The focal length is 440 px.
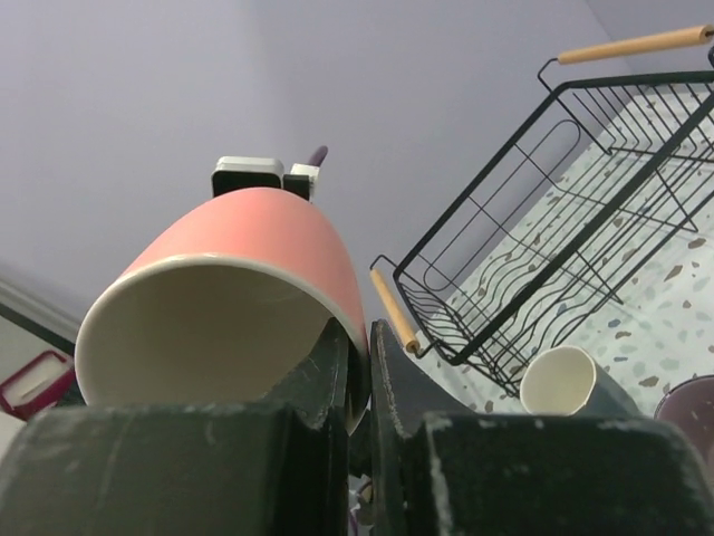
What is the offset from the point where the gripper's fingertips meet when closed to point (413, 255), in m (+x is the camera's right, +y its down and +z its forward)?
(0.085, -0.052, 0.627)

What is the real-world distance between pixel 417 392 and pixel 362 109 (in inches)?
29.58

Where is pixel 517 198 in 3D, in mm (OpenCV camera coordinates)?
(296, -150, 859)

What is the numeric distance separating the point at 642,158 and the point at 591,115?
173 millimetres

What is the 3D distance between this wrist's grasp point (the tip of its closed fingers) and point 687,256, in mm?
545

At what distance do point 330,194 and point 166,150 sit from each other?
11.42 inches

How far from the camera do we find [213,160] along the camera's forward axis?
76.0 centimetres

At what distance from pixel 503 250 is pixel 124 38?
73.4 centimetres

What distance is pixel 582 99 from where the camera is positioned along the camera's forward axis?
811 mm

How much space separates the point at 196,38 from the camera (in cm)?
69.2

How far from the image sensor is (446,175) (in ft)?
2.73

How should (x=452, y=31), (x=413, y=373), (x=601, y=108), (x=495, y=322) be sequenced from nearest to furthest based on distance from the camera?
(x=413, y=373) < (x=495, y=322) < (x=452, y=31) < (x=601, y=108)

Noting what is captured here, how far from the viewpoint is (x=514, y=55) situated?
77.4 centimetres

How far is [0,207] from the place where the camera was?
2.406 feet

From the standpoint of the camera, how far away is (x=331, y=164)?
792 mm

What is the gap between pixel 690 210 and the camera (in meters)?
0.56

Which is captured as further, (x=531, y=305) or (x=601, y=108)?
(x=601, y=108)

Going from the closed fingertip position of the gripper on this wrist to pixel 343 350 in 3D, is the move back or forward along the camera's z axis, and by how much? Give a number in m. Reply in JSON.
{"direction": "back", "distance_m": 0.037}

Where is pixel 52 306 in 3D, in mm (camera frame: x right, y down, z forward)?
(-578, 59, 802)

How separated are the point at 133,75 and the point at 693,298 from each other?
845 mm

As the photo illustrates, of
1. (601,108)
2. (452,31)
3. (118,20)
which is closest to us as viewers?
(118,20)

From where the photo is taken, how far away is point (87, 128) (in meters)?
0.71

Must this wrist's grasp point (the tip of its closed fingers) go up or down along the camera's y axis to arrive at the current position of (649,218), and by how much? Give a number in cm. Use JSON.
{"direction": "up", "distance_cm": 9.4}

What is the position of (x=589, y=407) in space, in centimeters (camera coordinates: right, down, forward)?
(20.0, 11.8, 38.9)

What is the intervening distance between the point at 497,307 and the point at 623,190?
1.073 ft

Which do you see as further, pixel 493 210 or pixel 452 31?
pixel 493 210

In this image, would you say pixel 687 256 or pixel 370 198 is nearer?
pixel 687 256
